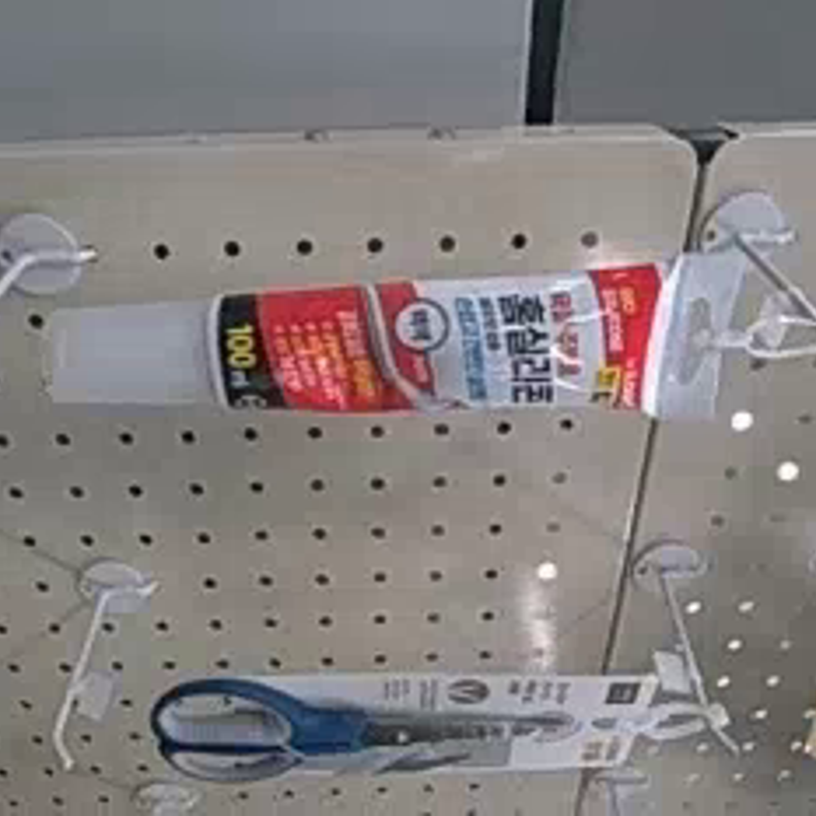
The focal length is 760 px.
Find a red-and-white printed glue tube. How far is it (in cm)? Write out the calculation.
Location: (513, 341)
Edges: (50, 384), (685, 335)
Apparent span = √((685 - 50)² + (384 - 335)²) = 637 px
Physical span ≈ 19.4 cm
Depth = focal length × physical span / apparent span = 760 × 19.4 / 637 = 23.1 cm
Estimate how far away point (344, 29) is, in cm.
29.6
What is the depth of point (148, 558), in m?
0.381
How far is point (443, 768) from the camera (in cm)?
33.7
